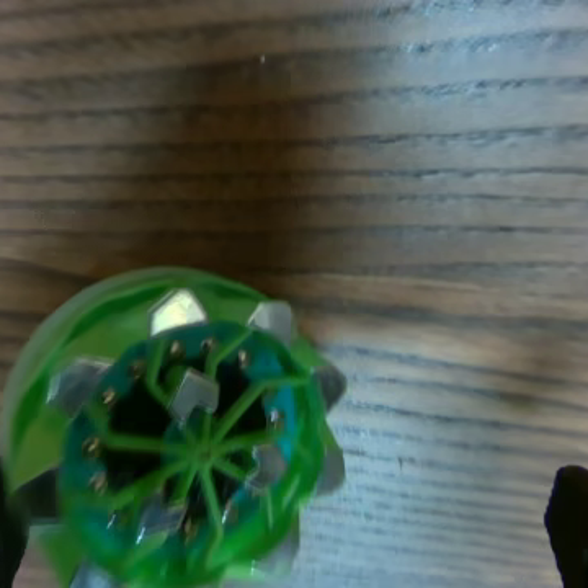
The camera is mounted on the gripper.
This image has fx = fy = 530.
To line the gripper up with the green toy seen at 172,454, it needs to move 17 mm to the left.
